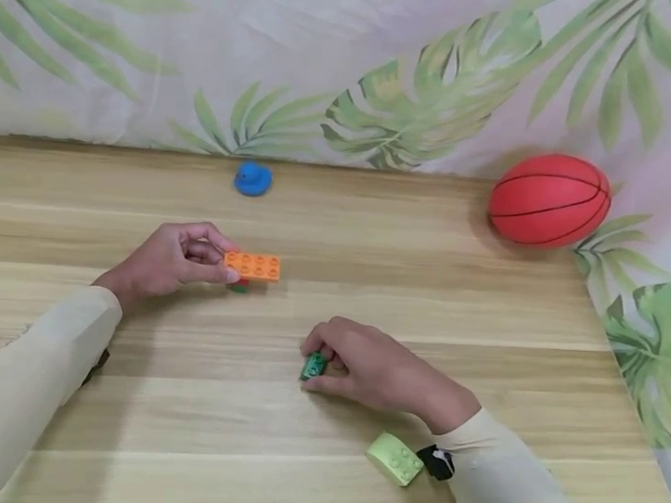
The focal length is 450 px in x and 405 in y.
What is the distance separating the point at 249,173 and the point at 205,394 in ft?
1.033

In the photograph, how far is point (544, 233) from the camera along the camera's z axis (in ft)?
2.086

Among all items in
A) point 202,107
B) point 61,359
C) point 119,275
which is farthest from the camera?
point 202,107

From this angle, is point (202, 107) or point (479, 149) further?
point (479, 149)

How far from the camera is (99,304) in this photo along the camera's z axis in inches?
13.99

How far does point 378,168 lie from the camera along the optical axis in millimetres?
707

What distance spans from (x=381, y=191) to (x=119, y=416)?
0.479m

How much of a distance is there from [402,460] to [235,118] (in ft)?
1.534

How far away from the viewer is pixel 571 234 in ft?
2.044

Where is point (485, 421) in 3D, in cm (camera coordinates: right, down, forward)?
(12.0, 15.4, 38.3)

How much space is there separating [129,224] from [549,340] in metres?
0.543

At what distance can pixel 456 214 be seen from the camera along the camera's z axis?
693 millimetres

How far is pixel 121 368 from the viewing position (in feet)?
1.404

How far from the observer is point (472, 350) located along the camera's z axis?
567mm

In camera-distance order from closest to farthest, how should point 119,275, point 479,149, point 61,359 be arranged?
1. point 61,359
2. point 119,275
3. point 479,149

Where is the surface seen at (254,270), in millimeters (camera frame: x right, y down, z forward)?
(-90, 23, 489)

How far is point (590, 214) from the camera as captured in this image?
60.2cm

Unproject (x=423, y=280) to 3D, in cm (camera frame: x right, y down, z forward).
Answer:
(11.0, 4.3, 60.6)

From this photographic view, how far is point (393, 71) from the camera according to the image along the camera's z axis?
0.516 meters

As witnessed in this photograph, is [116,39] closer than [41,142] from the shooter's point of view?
Yes

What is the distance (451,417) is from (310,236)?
0.307 meters

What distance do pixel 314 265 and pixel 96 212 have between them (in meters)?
0.284

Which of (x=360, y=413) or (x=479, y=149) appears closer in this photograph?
(x=360, y=413)
